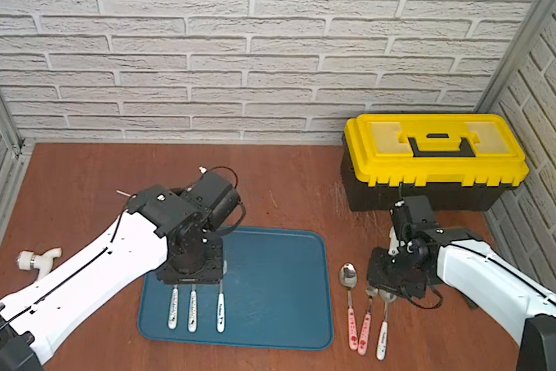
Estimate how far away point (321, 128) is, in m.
1.231
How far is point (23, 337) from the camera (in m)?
0.432
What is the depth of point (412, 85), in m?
1.129
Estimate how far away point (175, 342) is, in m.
0.888
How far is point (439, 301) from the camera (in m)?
0.728
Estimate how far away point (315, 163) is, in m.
1.194
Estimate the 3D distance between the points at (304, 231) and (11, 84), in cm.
77.7
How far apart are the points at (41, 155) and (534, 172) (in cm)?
114.6
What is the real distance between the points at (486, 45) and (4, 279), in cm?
116.7
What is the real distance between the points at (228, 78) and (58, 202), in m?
0.499
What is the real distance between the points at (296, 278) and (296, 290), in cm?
2.8
